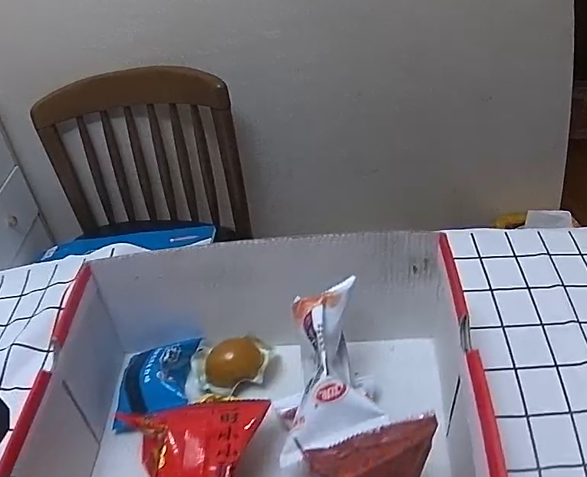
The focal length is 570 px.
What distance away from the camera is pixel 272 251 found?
0.420m

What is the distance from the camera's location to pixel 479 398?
290mm

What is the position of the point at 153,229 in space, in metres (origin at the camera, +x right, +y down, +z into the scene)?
(-0.305, -0.022, 1.227)

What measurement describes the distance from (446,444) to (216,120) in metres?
0.809

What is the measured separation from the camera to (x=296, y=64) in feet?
3.723

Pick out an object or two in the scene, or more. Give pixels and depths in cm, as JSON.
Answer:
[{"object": "wooden chair", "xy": [152, 147], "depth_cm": 119.4}, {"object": "white bar packet", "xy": [328, 383], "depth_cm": 33.0}, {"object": "wrapped brown egg", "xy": [235, 358], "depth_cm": 43.0}, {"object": "red snack bag", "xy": [200, 452], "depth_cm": 32.5}, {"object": "blue packet", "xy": [155, 379], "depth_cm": 40.6}, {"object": "dark red triangular pack", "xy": [374, 452], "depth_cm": 29.5}]

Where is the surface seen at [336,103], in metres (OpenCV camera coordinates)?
(0.097, -0.284, 1.186)

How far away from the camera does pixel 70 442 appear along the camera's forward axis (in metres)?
0.353

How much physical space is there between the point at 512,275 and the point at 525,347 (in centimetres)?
9.0

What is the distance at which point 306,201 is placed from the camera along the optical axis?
1.313 metres

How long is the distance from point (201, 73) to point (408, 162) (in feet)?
1.644

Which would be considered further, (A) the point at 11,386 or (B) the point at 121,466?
(A) the point at 11,386

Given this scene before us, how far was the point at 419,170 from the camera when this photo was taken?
4.210ft

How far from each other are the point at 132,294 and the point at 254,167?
844 millimetres

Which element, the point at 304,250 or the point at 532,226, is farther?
the point at 532,226

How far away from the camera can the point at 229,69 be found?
3.707 feet

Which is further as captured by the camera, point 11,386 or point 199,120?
point 199,120

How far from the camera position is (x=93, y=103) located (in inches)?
43.65
